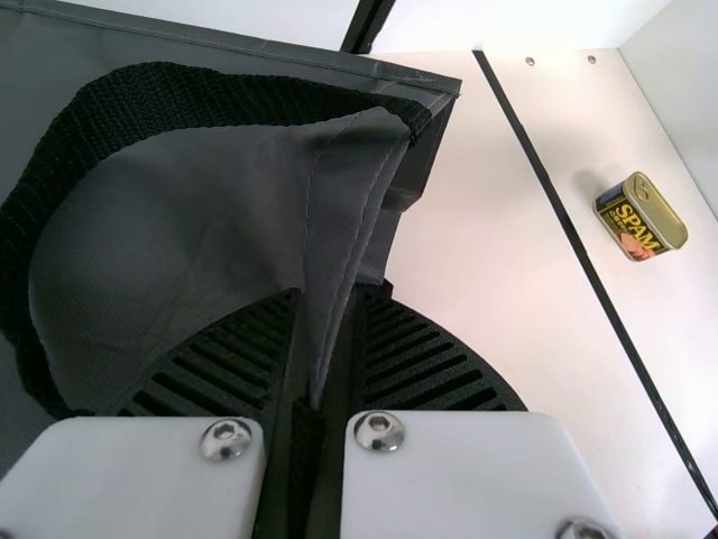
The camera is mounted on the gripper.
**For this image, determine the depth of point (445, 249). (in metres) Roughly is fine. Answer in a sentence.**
Point (445, 249) is at a depth of 0.42 metres.

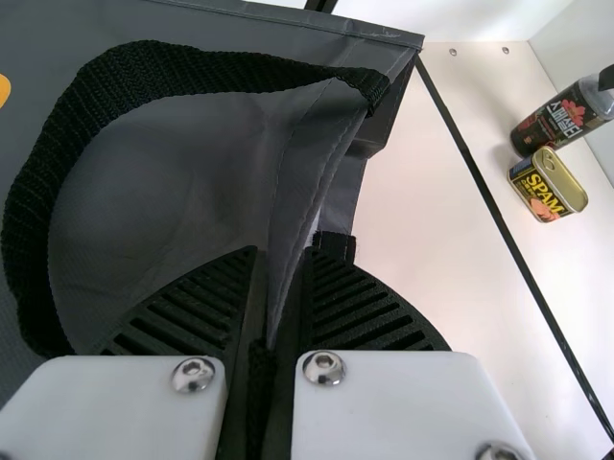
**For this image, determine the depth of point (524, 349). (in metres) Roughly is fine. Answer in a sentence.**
Point (524, 349) is at a depth of 0.44 metres.

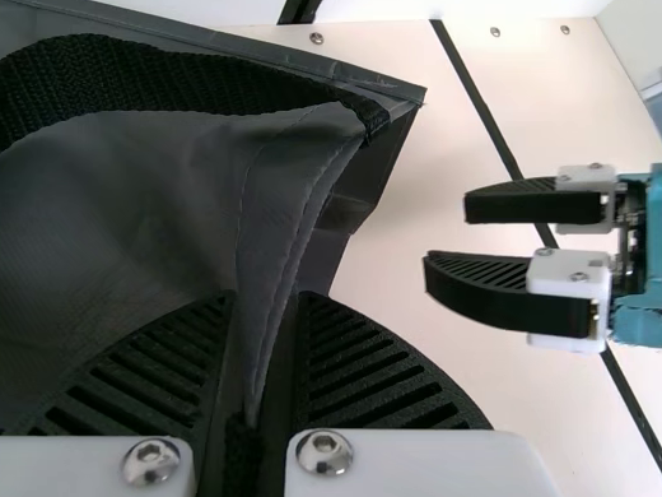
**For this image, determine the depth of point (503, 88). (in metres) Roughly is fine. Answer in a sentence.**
Point (503, 88) is at a depth of 0.57 metres.

